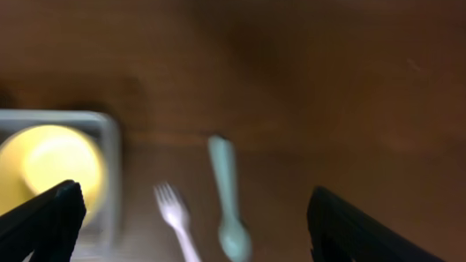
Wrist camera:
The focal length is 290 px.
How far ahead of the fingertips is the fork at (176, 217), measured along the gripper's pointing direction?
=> Estimated 0.202 metres.
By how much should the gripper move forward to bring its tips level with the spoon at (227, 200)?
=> Approximately 0.222 metres.
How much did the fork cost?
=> I can't tell what the fork cost from a photo.
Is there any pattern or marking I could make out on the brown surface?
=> It has a faint, straight line running across it, like a seam between boards, though it's blurry.
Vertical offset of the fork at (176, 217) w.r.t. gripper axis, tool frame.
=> Offset is 0.217 metres down.
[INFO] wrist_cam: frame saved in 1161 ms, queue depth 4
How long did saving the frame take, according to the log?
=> The log says it took 1161 ms.
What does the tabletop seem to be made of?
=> It looks like dark brown wood.
